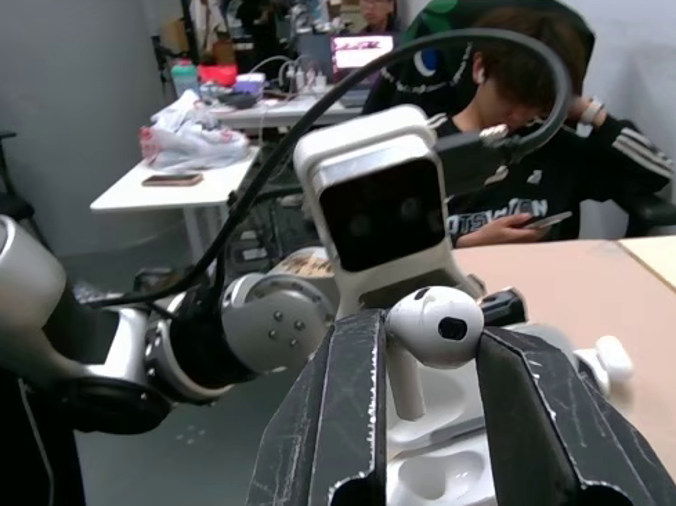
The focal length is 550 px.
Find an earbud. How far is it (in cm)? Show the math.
Location: (436, 322)
Opposite edges: (408, 296), (474, 355)
Apparent span = sqrt((474 - 408)^2 + (355 - 296)^2) = 89 px
Physical span: about 1.7 cm
Distance = focal length * physical span / apparent span = 550 * 1.7 / 89 = 10.5 cm
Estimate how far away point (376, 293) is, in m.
0.20
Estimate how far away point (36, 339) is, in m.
0.28
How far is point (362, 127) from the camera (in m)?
0.17
